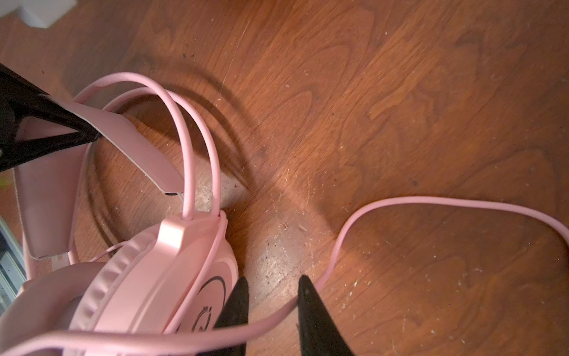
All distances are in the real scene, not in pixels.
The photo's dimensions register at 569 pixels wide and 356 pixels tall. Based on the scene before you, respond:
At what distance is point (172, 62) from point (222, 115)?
6.7cm

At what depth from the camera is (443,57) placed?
12.8 cm

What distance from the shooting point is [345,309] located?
15.1cm

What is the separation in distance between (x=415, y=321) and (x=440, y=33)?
182 mm

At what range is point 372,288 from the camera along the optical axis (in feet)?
0.476

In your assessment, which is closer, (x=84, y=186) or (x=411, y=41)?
(x=411, y=41)

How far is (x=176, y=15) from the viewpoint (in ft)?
0.575

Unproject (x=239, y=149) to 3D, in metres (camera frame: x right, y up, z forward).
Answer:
(-0.028, 0.019, 0.166)

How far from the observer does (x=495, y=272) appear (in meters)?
0.127

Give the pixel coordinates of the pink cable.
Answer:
[431, 200]

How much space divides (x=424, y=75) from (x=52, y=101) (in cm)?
25.9

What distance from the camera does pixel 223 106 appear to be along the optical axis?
16.8 centimetres

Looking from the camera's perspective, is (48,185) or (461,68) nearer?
(461,68)

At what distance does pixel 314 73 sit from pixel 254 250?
0.139m

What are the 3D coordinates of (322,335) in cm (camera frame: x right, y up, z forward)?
(1.5, -4.6, 6.1)

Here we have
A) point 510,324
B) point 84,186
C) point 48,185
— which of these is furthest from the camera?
point 84,186

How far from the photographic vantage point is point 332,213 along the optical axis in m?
0.150

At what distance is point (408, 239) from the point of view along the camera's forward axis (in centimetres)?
13.8
